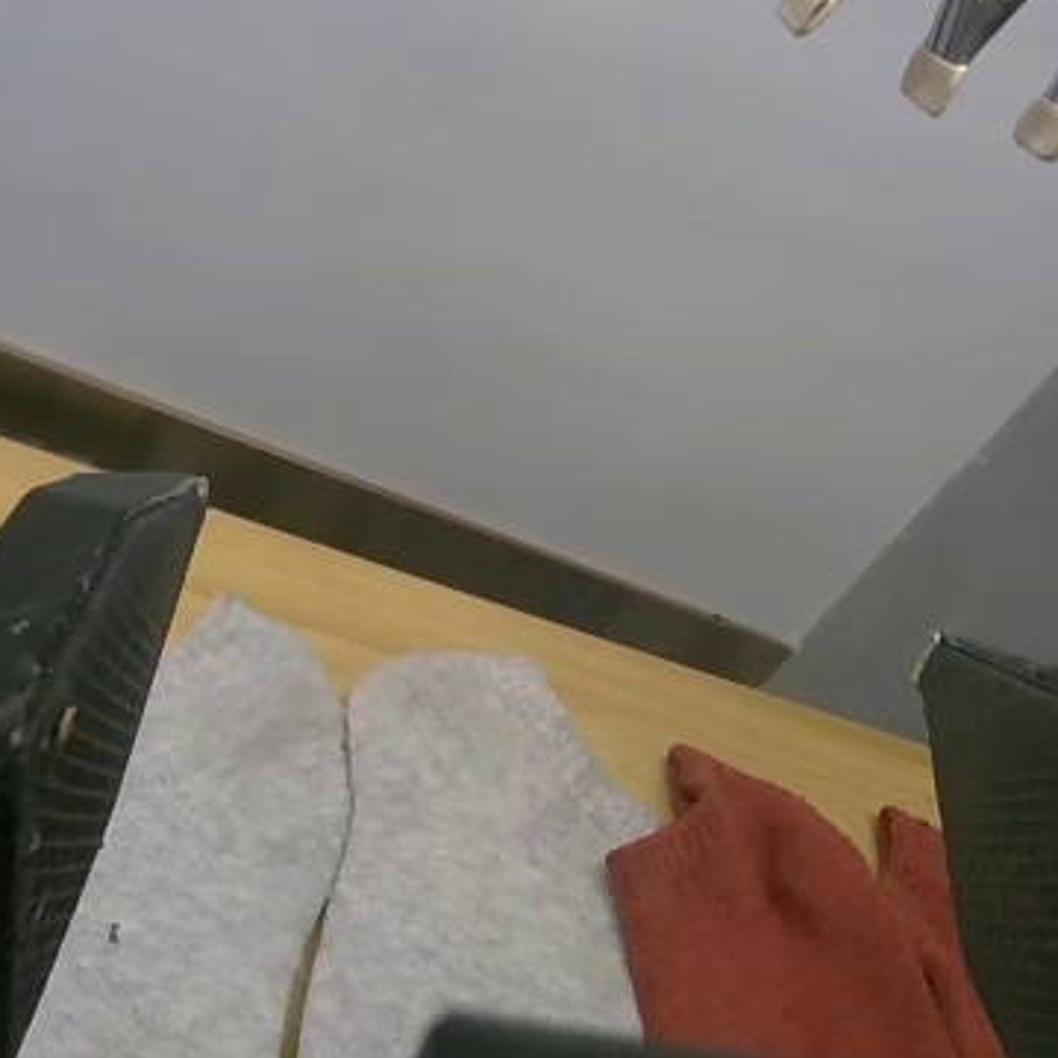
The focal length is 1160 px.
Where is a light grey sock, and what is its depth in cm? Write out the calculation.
Position in the image: (471, 903)
Edge pixels: (320, 940), (627, 974)
Size in the image = sqrt((627 - 320)^2 + (974 - 940)^2) = 309 px
Actual size ≈ 6.7 cm
Distance from the camera = focal length * actual size / size in the image = 1160 * 6.7 / 309 = 25.2 cm
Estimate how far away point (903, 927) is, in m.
0.270
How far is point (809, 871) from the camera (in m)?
0.277
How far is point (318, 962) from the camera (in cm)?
23.3
